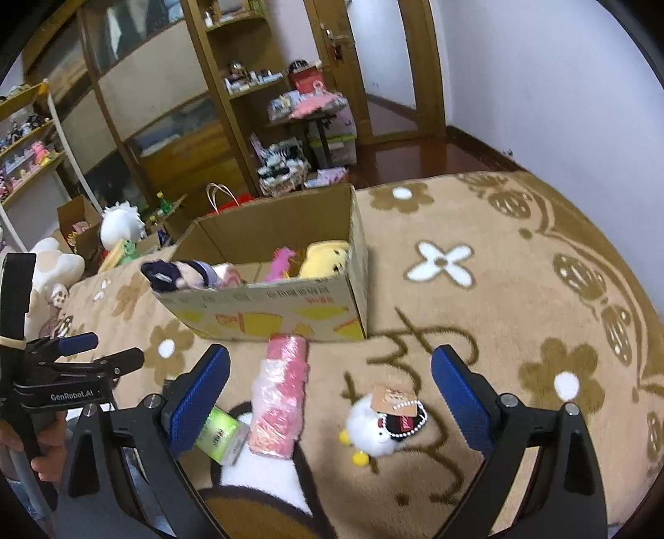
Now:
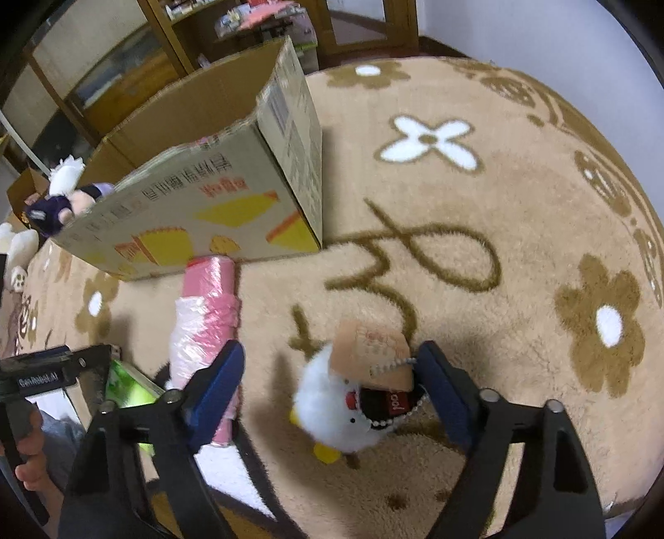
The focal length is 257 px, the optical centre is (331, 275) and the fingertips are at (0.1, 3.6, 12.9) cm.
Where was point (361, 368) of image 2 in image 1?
[387, 406]
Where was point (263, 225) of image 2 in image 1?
[333, 322]
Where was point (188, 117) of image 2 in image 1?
[272, 226]
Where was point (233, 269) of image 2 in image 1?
[305, 345]
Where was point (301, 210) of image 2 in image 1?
[359, 317]
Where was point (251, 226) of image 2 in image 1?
[326, 321]
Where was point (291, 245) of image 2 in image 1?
[347, 335]
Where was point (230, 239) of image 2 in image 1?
[310, 327]
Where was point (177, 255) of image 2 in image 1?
[263, 330]
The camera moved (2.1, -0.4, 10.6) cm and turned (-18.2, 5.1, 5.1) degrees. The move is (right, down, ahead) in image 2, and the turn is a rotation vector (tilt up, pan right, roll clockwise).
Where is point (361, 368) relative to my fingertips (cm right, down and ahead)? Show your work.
In image 1: (387, 406)
Lens distortion: too large to triangulate
Depth ≈ 11.0 cm
Right of the camera ≈ 1.4 cm
Down from the camera ≈ 4.2 cm
Offset = (right, down, depth) - fingertips = (1.4, 4.2, 11.0) - (0.1, 3.6, 12.9) = (1.3, 0.6, -1.9) cm
Between the fingers? yes
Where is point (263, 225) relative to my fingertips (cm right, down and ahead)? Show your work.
In image 1: (333, 322)
Lens distortion: too large to triangulate
Depth ≈ 14.5 cm
Right of the camera ≈ -4.0 cm
Down from the camera ≈ -2.9 cm
Offset = (right, down, depth) - fingertips = (-4.0, -2.9, 14.5) - (0.1, 3.6, 12.9) = (-4.1, -6.5, 1.6) cm
Between the fingers? no
